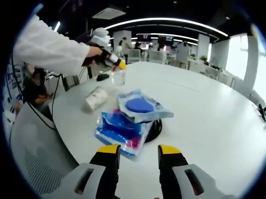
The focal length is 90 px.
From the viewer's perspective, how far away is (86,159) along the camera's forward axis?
15.0 cm

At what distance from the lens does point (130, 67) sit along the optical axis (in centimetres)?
80.4

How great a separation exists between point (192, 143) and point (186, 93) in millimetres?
295

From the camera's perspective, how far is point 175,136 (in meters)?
0.211

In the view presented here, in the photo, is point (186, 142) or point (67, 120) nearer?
point (186, 142)

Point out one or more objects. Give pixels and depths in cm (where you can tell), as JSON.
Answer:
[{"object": "white table", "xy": [199, 107], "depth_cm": 30.6}, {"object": "black cable", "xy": [157, 127]}, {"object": "mouse", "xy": [102, 77], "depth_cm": 53.2}, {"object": "grey mesh chair", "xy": [37, 165]}, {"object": "top packet", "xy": [141, 105], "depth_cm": 25.7}, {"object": "paper cup", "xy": [96, 99], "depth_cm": 27.1}]

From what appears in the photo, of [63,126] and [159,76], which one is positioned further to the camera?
[159,76]

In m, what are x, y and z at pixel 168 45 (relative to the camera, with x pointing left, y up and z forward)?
(-1.132, 2.114, 2.555)

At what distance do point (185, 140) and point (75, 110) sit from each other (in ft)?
1.303

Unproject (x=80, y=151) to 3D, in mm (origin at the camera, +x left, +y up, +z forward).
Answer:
(146, -122, 163)

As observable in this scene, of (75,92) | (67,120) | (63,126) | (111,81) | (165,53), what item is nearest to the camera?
(63,126)

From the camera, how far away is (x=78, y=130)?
217mm

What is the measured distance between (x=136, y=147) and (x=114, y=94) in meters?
0.276

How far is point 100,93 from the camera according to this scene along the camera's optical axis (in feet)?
0.934

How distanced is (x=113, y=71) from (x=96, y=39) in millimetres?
146

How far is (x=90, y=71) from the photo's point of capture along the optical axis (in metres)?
0.666

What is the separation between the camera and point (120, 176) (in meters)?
0.130

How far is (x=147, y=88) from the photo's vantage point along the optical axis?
1.404 ft
